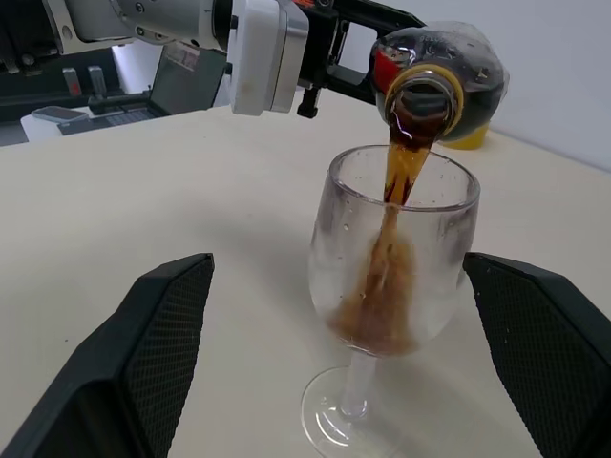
direct distance the surface at column 363, row 322–the surface at column 468, row 29: 13.0 centimetres.
measured distance the surface at column 447, row 70 to the surface at column 266, row 309: 22.8 centimetres.
the surface at column 488, row 271 depth from viewpoint: 9.3 centimetres.
the surface at column 447, row 70 or the surface at column 555, row 410 in front: The surface at column 555, row 410.
